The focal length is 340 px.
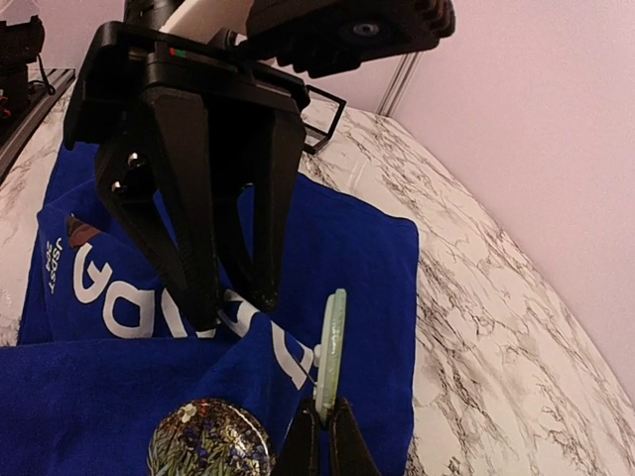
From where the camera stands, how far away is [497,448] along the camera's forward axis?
0.686 ft

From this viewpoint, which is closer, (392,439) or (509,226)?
(392,439)

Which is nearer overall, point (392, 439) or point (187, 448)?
point (187, 448)

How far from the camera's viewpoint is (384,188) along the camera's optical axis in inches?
18.56

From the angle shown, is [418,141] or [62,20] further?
[418,141]

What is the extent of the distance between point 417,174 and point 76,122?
1.768 feet

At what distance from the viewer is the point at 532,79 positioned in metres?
0.47

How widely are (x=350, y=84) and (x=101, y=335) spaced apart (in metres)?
0.76

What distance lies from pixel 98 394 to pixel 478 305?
0.36 m

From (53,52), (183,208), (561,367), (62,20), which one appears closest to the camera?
(183,208)

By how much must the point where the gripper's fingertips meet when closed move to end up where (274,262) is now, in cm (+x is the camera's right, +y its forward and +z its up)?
(-1.8, 3.2, 4.3)

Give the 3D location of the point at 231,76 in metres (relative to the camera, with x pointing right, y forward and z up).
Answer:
(-0.032, 0.111, 0.058)

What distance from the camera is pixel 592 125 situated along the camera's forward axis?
1.262 ft

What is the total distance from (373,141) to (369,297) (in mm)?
403

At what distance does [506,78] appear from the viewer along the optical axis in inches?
20.46

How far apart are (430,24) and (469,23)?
2.320ft

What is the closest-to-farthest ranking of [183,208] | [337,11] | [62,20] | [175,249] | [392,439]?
[337,11] < [183,208] < [175,249] < [392,439] < [62,20]

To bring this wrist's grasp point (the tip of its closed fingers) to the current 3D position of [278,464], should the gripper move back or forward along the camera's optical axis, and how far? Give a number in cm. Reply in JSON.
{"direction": "back", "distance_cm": 3.3}

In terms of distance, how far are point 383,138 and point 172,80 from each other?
1.962 feet

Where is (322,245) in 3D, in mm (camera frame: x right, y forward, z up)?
(4, 318, -8)

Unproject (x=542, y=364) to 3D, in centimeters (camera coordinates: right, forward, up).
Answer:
(24.9, 30.3, -14.3)

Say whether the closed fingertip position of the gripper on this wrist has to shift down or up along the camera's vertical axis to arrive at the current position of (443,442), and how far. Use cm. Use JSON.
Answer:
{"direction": "down", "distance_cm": 9.7}

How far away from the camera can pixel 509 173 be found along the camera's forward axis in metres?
0.53

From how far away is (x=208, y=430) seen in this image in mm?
84

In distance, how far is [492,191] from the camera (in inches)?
22.17

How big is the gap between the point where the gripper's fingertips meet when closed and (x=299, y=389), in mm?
23

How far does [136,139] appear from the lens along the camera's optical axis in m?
0.10
